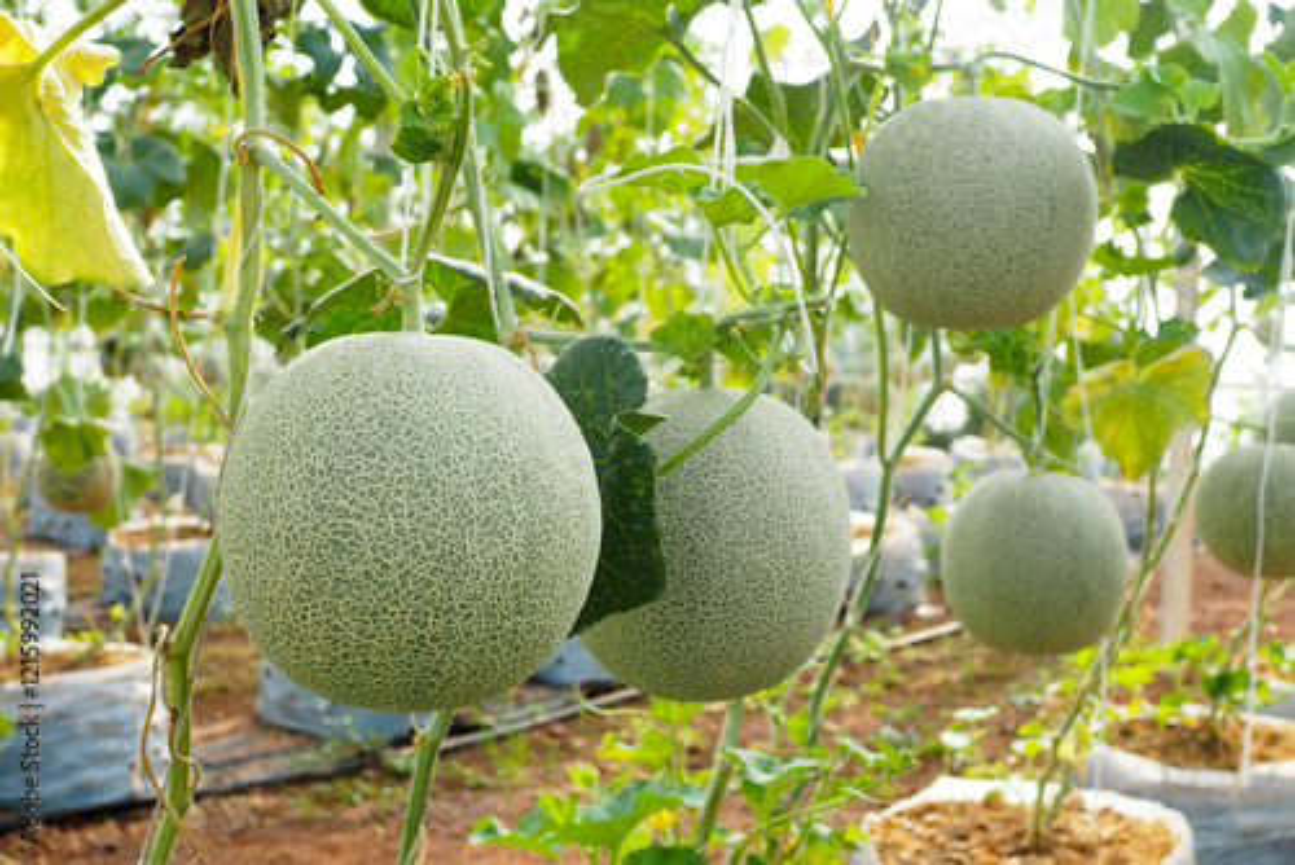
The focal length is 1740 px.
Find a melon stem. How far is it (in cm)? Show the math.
Location: (718, 773)
Opposite edges: (700, 848), (739, 697)
Span in pixels = √((739 − 700)² + (848 − 697)²) = 156 px
True span ≈ 8.9 cm
Distance from the camera = focal length × true span / span in pixels = 1740 × 8.9 / 156 = 99.3 cm
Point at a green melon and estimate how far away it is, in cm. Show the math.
Location: (407, 521)
Opposite edges: (234, 436), (581, 604)
Span in pixels = √((581 − 234)² + (604 − 436)²) = 386 px
True span ≈ 13.9 cm
Distance from the camera = focal length × true span / span in pixels = 1740 × 13.9 / 386 = 62.7 cm
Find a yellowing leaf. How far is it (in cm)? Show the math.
Location: (1143, 405)
Opposite edges: (1076, 428), (1208, 374)
Span in pixels = √((1208 − 1076)² + (428 − 374)²) = 143 px
True span ≈ 9.7 cm
Distance from the camera = focal length × true span / span in pixels = 1740 × 9.7 / 143 = 118.0 cm
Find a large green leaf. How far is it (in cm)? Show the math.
Location: (617, 467)
Opposite edges: (599, 337), (633, 607)
Span in pixels = √((633 − 599)² + (607 − 337)²) = 272 px
True span ≈ 10.9 cm
Distance from the camera = focal length × true span / span in pixels = 1740 × 10.9 / 272 = 69.7 cm
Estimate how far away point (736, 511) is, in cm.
73.5
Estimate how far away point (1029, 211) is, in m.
0.850
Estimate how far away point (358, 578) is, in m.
0.619
